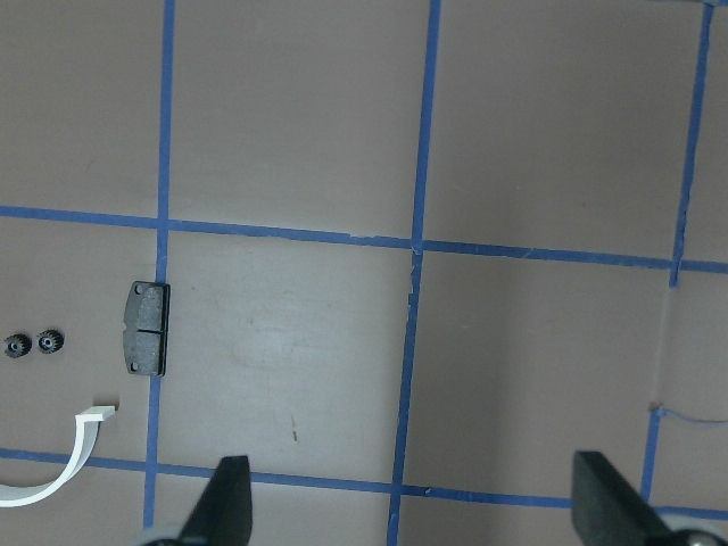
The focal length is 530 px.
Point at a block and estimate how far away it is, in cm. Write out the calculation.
Position in the image: (148, 329)
Edge pixels: (143, 375), (148, 283)
Apparent size = √((148 − 143)² + (375 − 283)²) = 92 px
Physical size ≈ 8.8 cm
Depth = focal length × physical size / apparent size = 530 × 8.8 / 92 = 50.7 cm
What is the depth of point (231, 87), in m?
0.484
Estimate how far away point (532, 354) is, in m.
0.502
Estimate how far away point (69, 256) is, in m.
0.501
